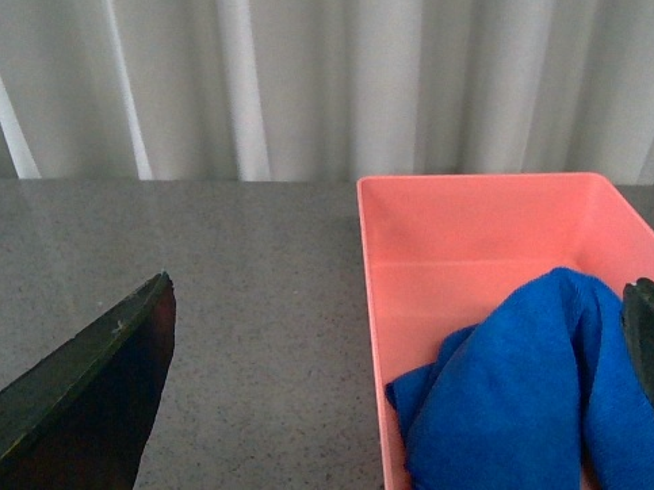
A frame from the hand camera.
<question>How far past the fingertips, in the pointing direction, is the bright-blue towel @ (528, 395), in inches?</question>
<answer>6 inches</answer>
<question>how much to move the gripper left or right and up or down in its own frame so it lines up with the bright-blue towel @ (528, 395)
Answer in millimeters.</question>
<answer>right: 110 millimeters; down: 230 millimeters</answer>
